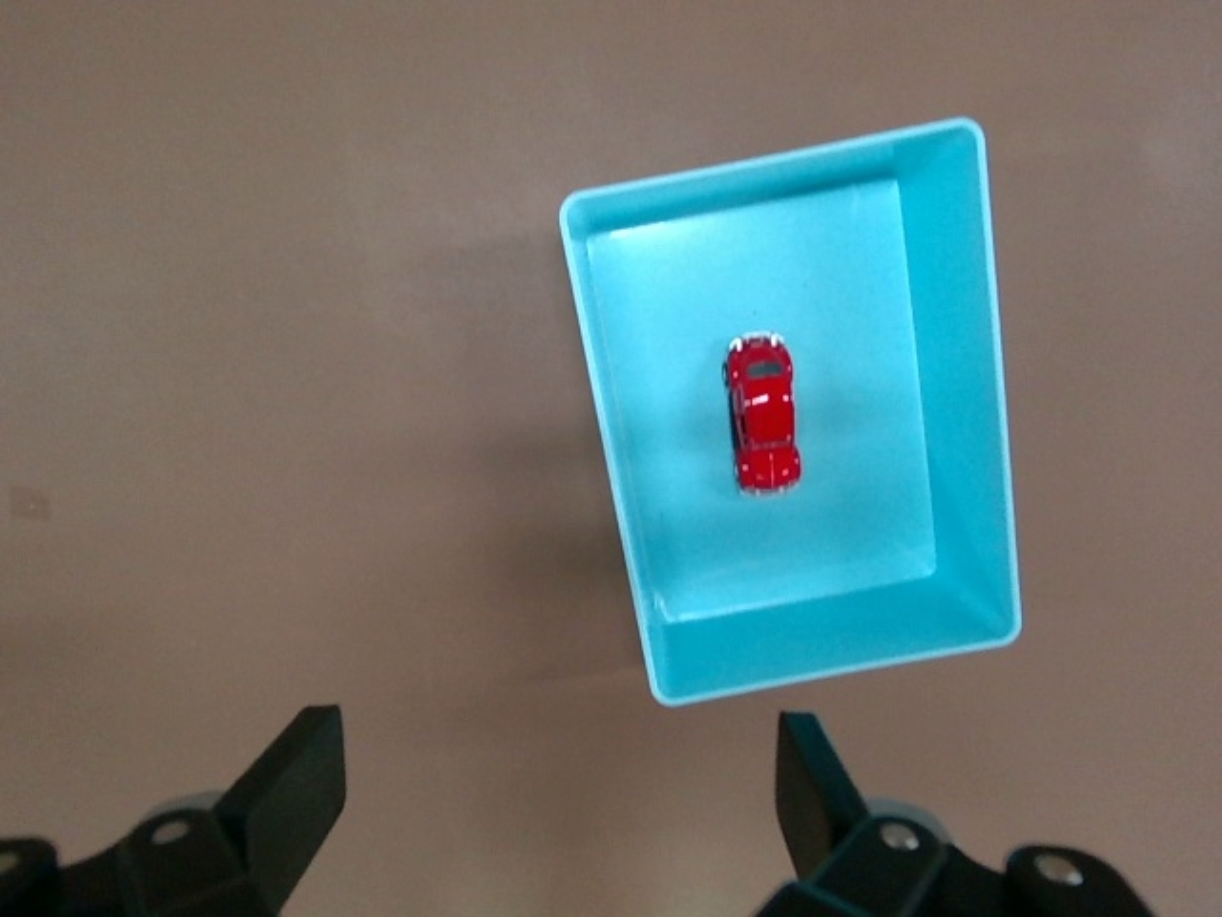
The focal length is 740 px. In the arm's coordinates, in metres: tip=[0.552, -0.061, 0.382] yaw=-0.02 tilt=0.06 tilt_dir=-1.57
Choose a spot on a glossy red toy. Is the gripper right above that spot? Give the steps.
Glossy red toy: pixel (757, 371)
Spot straight below the gripper: (594, 453)
Gap right in the picture: about 0.111 m
Gap up in the picture: about 0.059 m
Picture right, in the arm's axes = (cos(yaw), sin(yaw)) = (cos(-0.02), sin(-0.02)) = (1.000, -0.020)
Picture up, in the arm's axes = (-sin(yaw), cos(yaw)) = (0.020, 1.000)
Move = gap right * picture right + gap up * picture up = 0.111 * (1.000, -0.020) + 0.059 * (0.020, 1.000) = (0.112, 0.057) m
New position = tip + move = (0.552, -0.061) + (0.112, 0.057) = (0.664, -0.004) m
Distance to move = sqrt(0.112^2 + 0.057^2) = 0.126 m
Lined up (within 0.02 m)? 0.126 >= 0.02, so no
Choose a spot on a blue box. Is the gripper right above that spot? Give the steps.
Blue box: pixel (850, 247)
Spot straight below the gripper: (594, 453)
Gap right in the picture: about 0.179 m
Gap up in the picture: about 0.143 m
Picture right, in the arm's axes = (cos(yaw), sin(yaw)) = (cos(-0.02), sin(-0.02)) = (1.000, -0.020)
Picture up, in the arm's axes = (-sin(yaw), cos(yaw)) = (0.020, 1.000)
Move = gap right * picture right + gap up * picture up = 0.179 * (1.000, -0.020) + 0.143 * (0.020, 1.000) = (0.182, 0.139) m
New position = tip + move = (0.552, -0.061) + (0.182, 0.139) = (0.734, 0.078) m
Distance to move = sqrt(0.182^2 + 0.139^2) = 0.229 m
Lined up (within 0.02 m)? 0.229 >= 0.02, so no
